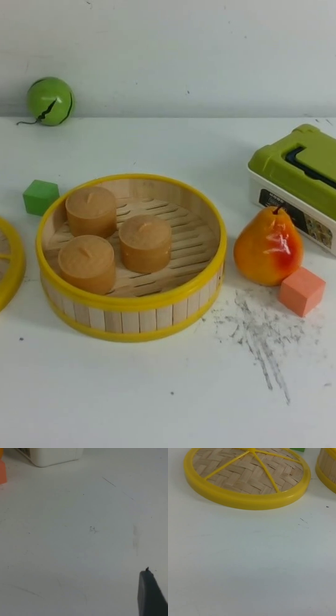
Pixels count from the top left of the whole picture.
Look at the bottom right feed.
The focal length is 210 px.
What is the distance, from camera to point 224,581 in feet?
0.74

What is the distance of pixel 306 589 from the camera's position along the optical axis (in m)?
0.23

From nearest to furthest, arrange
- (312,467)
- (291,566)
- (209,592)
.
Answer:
(209,592)
(291,566)
(312,467)

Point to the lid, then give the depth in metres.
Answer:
[247,476], 0.330 metres

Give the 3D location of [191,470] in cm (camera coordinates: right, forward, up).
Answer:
(-9.1, 34.0, 9.4)

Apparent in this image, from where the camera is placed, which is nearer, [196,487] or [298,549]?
[298,549]

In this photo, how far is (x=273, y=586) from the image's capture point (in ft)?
0.74

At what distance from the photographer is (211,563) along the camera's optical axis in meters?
0.24

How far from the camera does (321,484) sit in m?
0.38

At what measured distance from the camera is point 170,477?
1.174ft

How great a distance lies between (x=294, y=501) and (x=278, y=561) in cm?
12.7

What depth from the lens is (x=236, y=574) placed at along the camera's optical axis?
0.769ft

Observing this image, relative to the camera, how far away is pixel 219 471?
333mm

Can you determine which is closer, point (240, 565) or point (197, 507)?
point (240, 565)

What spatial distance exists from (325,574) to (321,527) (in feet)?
0.27

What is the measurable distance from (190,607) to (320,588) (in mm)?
135

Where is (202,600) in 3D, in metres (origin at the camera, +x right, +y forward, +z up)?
(-0.048, 0.211, -0.066)

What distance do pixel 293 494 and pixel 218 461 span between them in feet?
0.43
